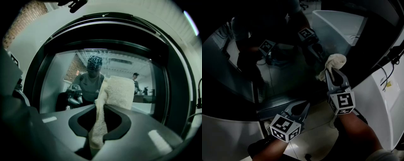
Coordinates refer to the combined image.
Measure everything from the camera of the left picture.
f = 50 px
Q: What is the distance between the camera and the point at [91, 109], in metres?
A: 0.080 metres or so.
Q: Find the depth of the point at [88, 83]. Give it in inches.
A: 23.7 inches.
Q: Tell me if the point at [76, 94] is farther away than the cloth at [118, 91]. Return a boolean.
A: true
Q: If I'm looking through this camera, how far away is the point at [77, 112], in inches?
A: 2.2 inches from the camera.
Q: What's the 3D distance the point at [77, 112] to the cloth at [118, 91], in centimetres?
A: Approximately 8.9 centimetres.
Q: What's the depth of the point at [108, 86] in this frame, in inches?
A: Around 4.2 inches.
